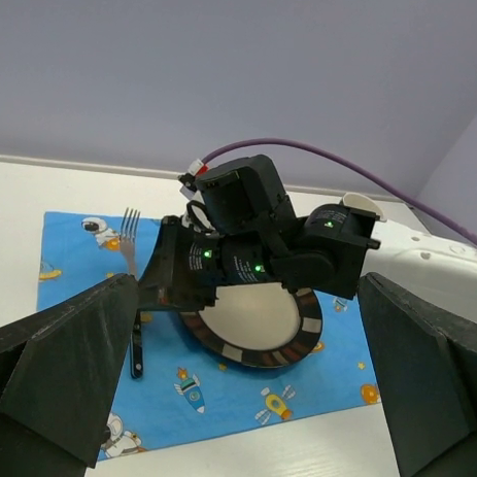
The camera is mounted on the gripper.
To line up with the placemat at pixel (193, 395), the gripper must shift left.
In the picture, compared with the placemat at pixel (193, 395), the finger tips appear higher.
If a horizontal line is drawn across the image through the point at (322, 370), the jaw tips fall above it.
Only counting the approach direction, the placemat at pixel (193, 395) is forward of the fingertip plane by 7 centimetres.
